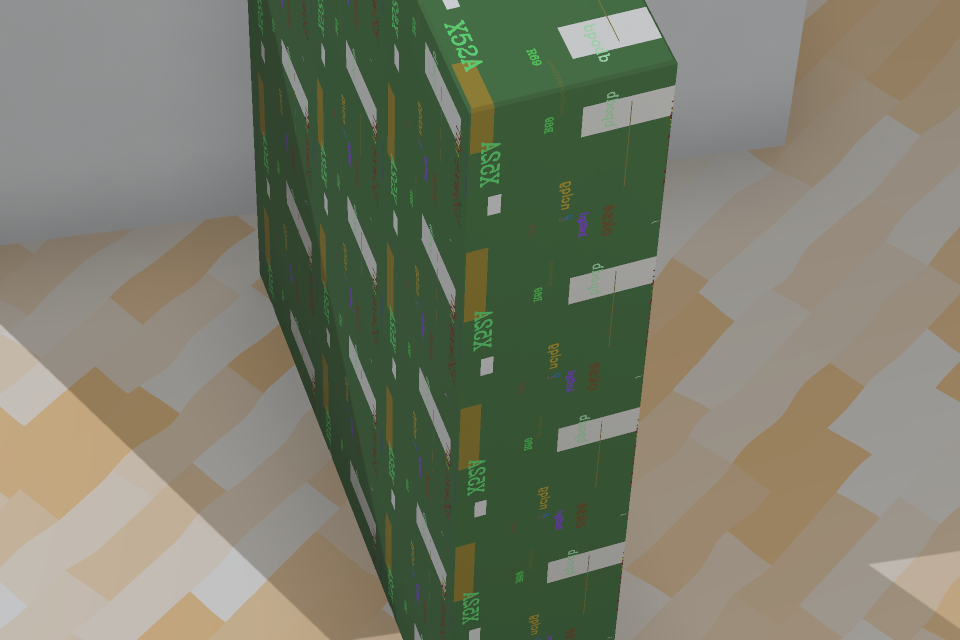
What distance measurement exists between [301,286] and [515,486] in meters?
0.166

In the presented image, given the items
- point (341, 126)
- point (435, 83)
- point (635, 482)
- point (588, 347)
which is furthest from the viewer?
point (635, 482)

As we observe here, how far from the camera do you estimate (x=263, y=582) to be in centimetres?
100.0

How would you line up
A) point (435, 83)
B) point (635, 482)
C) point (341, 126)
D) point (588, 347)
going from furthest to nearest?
point (635, 482) > point (341, 126) > point (588, 347) > point (435, 83)

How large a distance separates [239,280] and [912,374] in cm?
22.8

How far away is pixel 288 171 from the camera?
3.206ft

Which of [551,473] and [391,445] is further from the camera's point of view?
[391,445]

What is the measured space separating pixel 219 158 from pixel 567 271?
0.296 meters

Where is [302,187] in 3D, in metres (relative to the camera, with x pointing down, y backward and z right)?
(-0.040, -0.961, -0.054)

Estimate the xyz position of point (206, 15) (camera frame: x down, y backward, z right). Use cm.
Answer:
(-9.7, -101.4, -8.7)

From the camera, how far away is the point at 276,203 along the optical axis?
1011mm

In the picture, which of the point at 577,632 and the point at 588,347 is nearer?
the point at 588,347

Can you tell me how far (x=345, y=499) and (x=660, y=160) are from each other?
0.278 metres

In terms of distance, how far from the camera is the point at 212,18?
1015 mm

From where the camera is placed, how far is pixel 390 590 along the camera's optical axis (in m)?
0.986

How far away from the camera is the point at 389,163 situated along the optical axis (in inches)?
32.82

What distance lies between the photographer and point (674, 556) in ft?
3.313

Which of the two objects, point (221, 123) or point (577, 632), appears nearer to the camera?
point (577, 632)

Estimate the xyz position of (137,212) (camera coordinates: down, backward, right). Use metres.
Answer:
(-0.037, -1.082, -0.116)

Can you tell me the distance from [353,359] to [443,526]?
3.39 inches

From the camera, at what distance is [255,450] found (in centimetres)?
103.1

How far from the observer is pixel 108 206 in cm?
107.7

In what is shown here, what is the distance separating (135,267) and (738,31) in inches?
8.60
